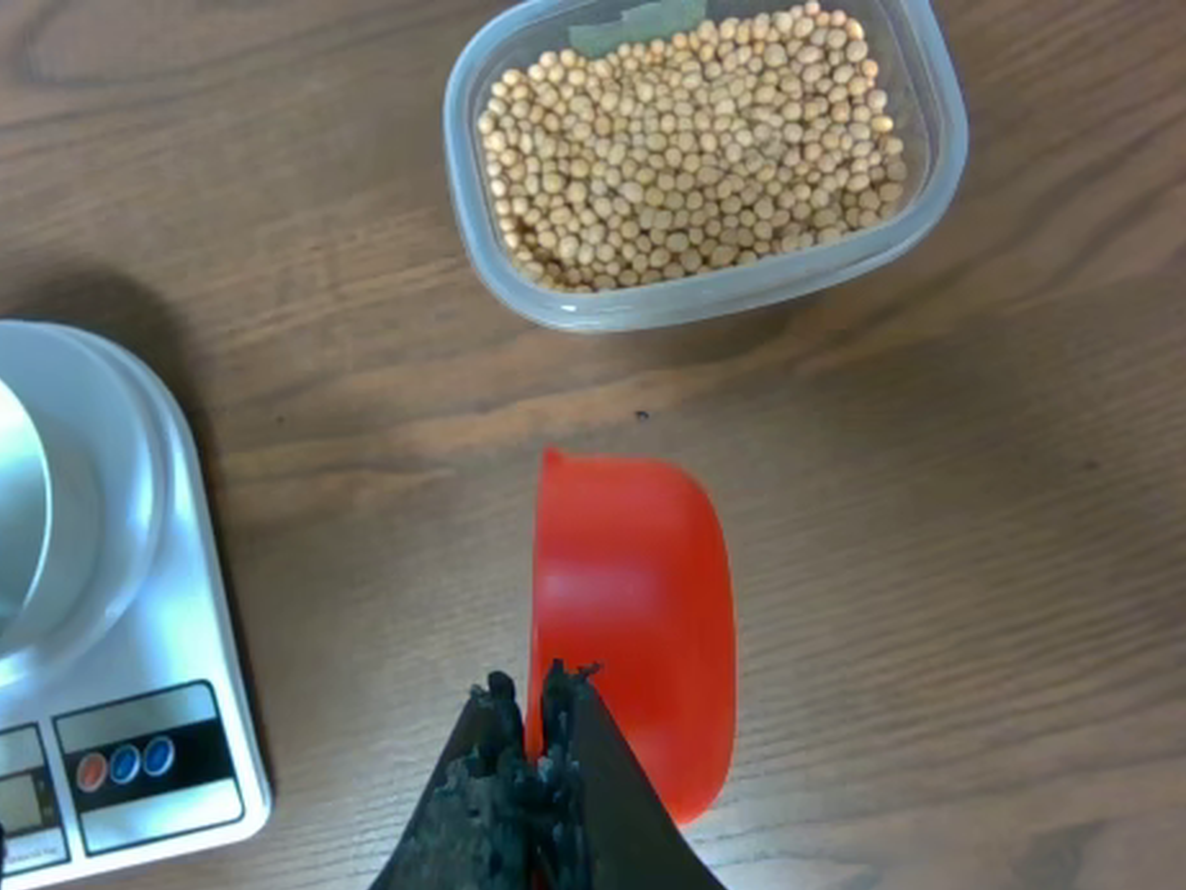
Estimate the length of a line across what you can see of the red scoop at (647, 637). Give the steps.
Physical size ~ 2.7 cm
Edges: (533, 633), (734, 641)
Size in the image = sqrt((734 - 533)**2 + (641 - 633)**2) = 201 px
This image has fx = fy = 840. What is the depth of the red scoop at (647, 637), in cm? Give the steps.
Distance = focal length * physical size / size in the image = 840 * 2.7 / 201 = 11.3 cm
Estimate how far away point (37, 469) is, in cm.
31.4
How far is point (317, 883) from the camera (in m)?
0.32
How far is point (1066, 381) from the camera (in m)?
0.31
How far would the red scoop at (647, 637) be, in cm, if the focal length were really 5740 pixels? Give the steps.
Distance = focal length * physical size / size in the image = 5740 * 2.7 / 201 = 77.1 cm
